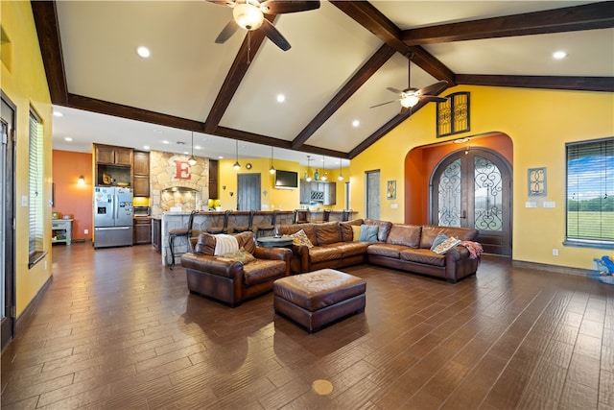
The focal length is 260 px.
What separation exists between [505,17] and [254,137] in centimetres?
576

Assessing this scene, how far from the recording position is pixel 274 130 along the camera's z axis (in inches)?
291

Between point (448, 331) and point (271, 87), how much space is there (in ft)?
17.7

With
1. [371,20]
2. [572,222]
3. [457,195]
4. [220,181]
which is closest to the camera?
[371,20]

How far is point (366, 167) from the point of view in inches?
356

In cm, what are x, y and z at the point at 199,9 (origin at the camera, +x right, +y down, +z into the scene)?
(-157, -285, 374)

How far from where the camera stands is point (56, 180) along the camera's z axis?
331 inches

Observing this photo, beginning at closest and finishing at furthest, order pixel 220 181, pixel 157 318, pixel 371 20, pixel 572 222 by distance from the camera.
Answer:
pixel 157 318, pixel 371 20, pixel 572 222, pixel 220 181

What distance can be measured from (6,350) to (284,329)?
2460 mm

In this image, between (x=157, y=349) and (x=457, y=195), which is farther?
(x=457, y=195)

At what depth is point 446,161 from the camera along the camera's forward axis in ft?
25.2

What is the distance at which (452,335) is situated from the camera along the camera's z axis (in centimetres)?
258

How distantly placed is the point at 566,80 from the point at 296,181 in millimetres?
8318

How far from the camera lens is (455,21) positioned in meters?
4.04

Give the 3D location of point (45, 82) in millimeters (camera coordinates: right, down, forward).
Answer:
(-4222, -1983, 4148)

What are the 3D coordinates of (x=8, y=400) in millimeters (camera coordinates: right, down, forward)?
(-1978, 1295, 1700)

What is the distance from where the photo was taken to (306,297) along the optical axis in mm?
2641

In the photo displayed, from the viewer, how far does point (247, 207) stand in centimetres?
1034

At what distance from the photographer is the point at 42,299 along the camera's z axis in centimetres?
356

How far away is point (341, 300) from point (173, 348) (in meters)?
1.71

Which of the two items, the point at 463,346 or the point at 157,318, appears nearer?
the point at 463,346

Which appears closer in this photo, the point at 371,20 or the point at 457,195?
the point at 371,20

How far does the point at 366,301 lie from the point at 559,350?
1866 mm
